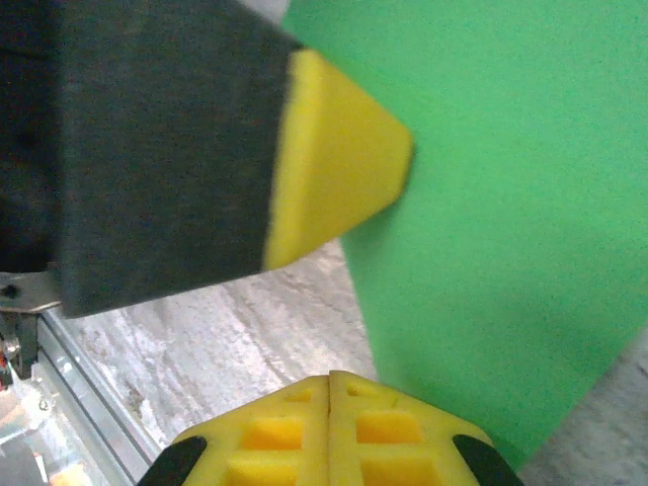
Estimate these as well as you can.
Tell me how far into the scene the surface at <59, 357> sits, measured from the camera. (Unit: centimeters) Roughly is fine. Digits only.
27
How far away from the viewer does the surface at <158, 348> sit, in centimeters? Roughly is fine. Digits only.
18
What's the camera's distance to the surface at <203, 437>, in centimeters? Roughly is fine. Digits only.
6
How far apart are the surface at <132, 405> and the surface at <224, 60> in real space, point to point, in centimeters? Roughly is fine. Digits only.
21
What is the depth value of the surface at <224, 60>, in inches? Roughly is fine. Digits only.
2
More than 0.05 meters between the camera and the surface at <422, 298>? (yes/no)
Yes.
